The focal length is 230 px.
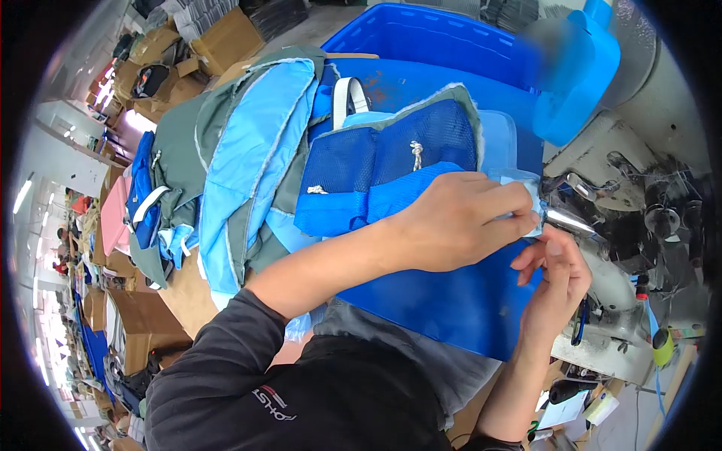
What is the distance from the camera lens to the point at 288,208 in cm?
41.6

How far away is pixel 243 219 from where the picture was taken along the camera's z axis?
0.392m

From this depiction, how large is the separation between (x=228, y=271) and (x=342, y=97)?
0.426 meters

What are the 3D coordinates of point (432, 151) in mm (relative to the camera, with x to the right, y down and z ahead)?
(86, -111, 286)

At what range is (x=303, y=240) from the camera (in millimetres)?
401

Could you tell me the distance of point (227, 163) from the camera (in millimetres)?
371

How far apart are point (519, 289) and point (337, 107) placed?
47.6cm

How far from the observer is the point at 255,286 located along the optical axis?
0.283m

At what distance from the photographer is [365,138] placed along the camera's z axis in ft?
1.156

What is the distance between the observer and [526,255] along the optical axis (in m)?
0.180

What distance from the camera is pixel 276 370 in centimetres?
27.7

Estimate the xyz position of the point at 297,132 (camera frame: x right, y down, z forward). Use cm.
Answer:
(-13.7, -20.0, 40.8)

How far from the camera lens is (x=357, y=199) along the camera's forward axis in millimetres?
329

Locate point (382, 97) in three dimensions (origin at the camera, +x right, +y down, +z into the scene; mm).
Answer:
(32, -303, 445)
